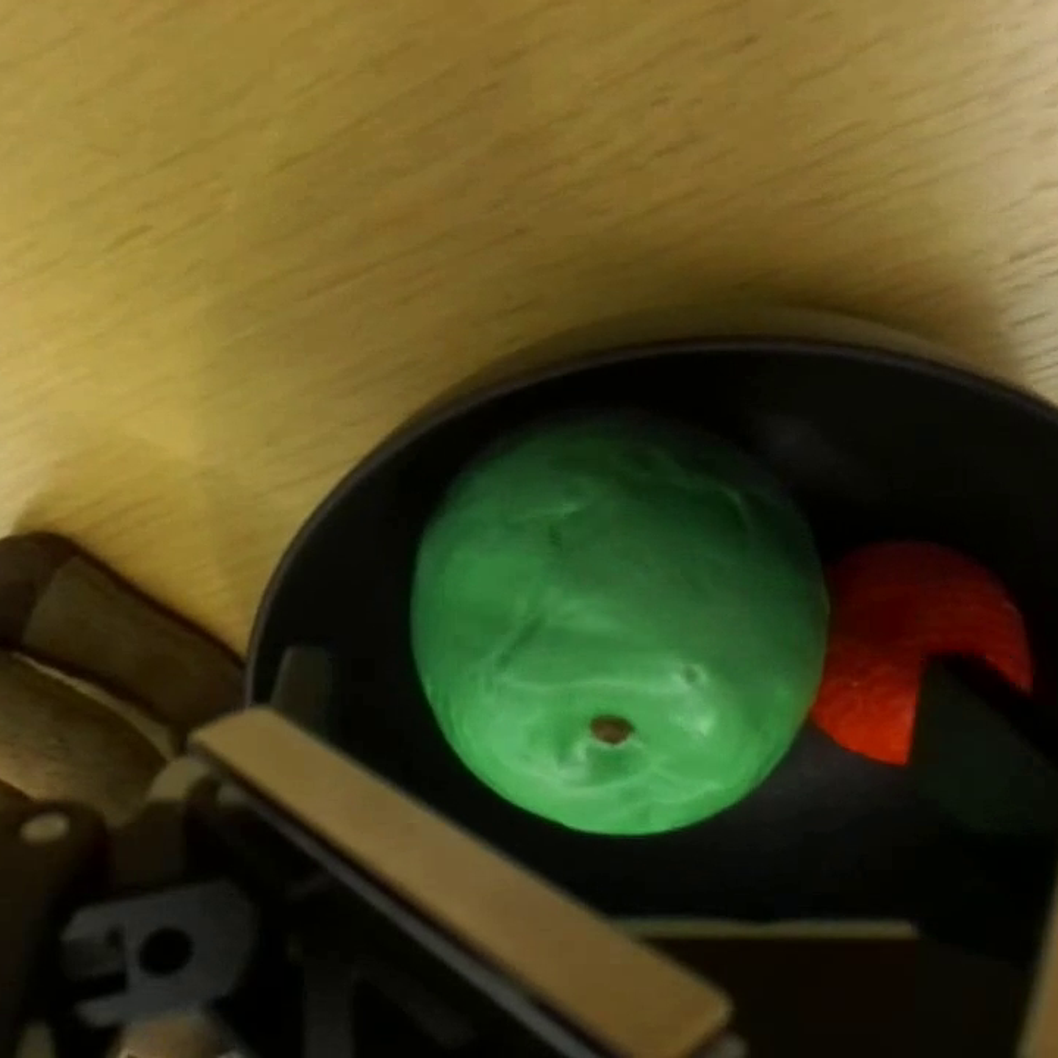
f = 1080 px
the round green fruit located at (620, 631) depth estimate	17.2 cm
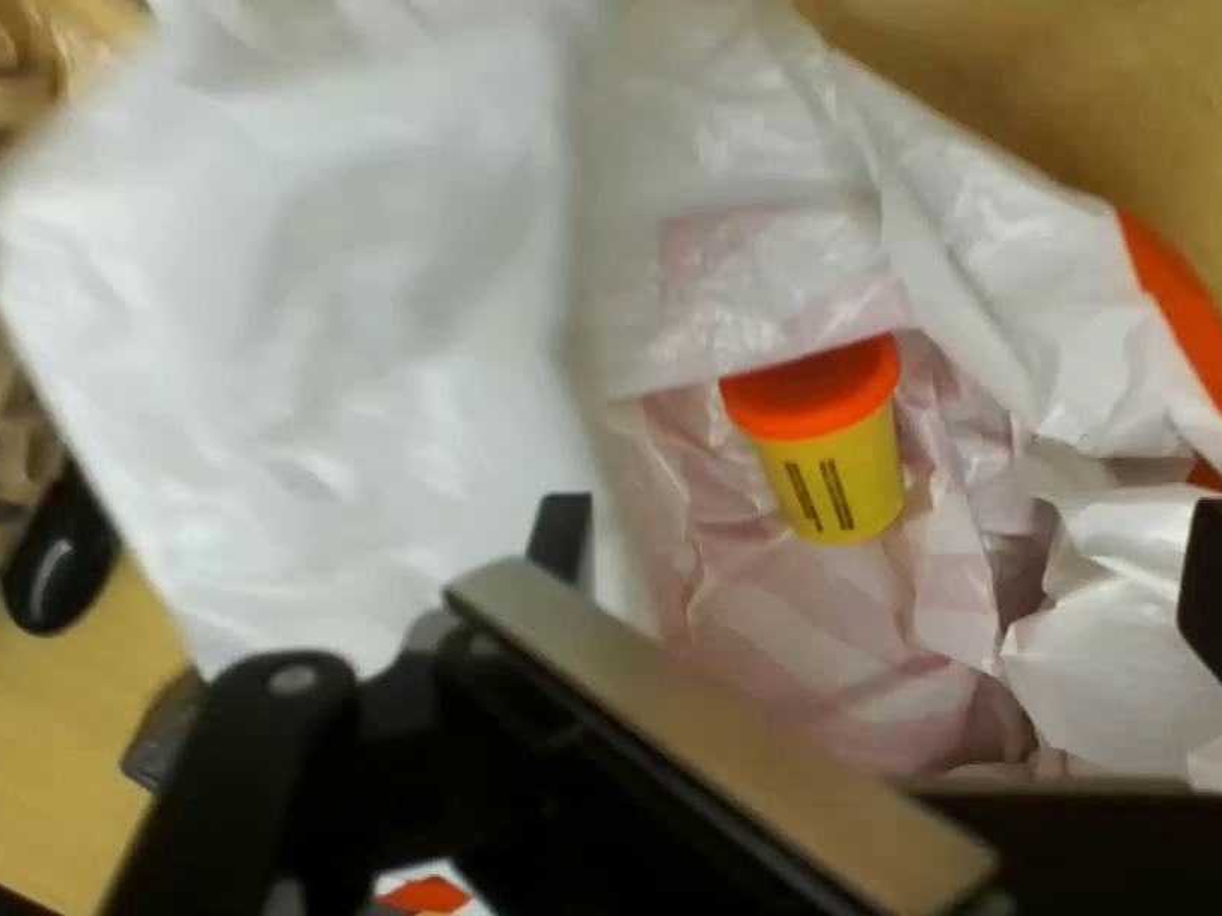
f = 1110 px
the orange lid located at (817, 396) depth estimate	30.0 cm
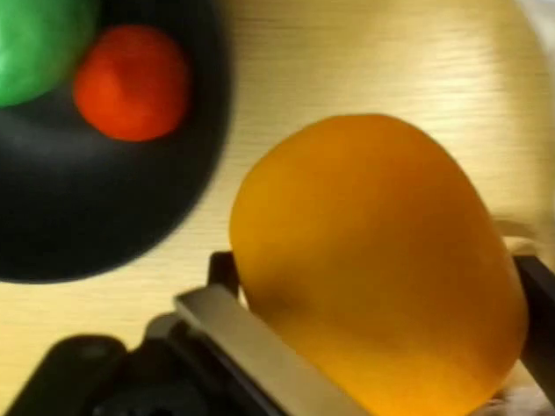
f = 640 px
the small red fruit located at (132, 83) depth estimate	22.9 cm
